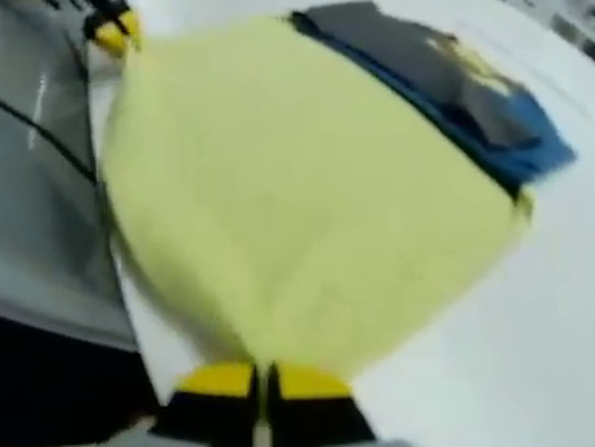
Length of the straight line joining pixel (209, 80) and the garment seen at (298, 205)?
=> 15.5 centimetres.
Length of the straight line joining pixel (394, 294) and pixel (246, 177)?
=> 10.6 centimetres.
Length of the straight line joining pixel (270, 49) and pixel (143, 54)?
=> 13.9 centimetres.
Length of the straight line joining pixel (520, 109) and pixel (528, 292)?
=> 21.2 centimetres.
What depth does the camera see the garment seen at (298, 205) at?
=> 17.8 centimetres.
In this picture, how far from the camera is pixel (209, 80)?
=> 25.2 centimetres.
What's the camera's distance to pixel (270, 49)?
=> 29.0 centimetres.
